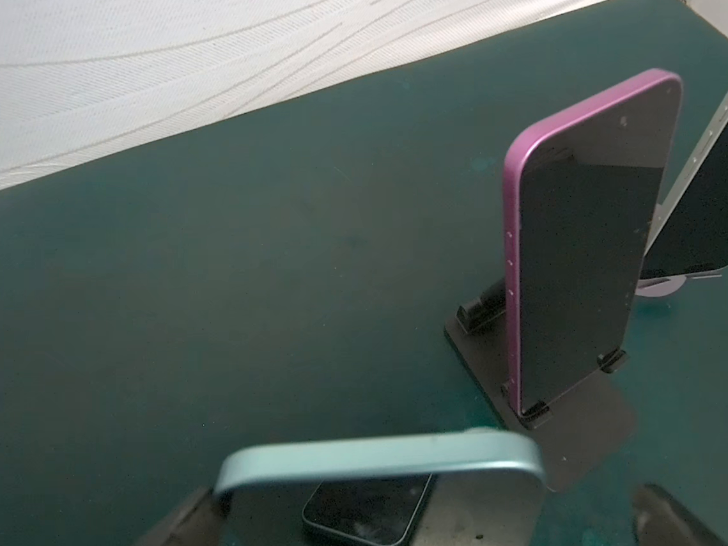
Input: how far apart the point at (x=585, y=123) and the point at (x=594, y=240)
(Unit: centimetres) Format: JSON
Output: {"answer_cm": 5.0}
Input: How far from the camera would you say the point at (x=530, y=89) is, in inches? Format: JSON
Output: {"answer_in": 14.9}
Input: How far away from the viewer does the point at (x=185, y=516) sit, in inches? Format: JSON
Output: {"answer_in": 3.5}
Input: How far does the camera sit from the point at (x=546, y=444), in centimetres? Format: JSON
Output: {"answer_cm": 23.5}
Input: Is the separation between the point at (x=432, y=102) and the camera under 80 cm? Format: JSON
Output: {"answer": true}
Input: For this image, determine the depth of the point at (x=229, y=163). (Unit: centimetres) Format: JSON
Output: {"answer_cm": 36.9}
